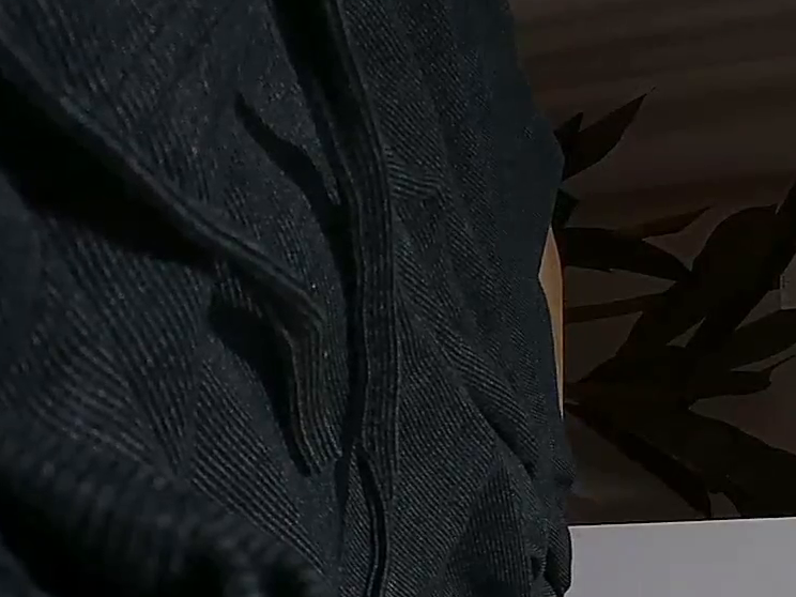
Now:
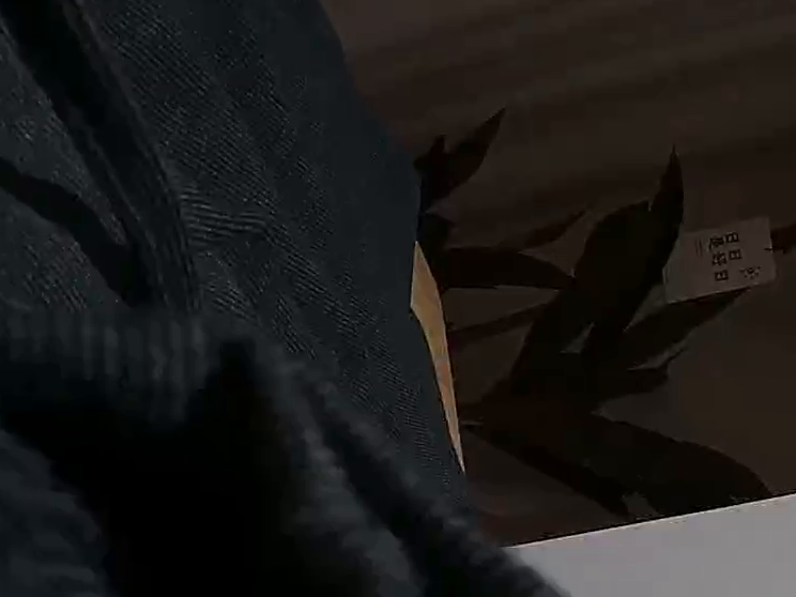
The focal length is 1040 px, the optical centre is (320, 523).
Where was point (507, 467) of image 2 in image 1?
[601, 450]
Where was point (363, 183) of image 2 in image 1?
[514, 156]
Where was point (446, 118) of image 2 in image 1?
[585, 96]
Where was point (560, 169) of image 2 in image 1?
[691, 161]
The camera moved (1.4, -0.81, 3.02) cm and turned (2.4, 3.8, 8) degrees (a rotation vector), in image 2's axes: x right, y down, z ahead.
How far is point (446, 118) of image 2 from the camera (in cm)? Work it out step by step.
Match in image 1: (585, 96)
Lens distortion: too large to triangulate
Depth ≈ 126.5 cm
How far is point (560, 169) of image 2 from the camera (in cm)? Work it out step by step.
Match in image 1: (691, 161)
Lens distortion: too large to triangulate
Depth ≈ 137.5 cm
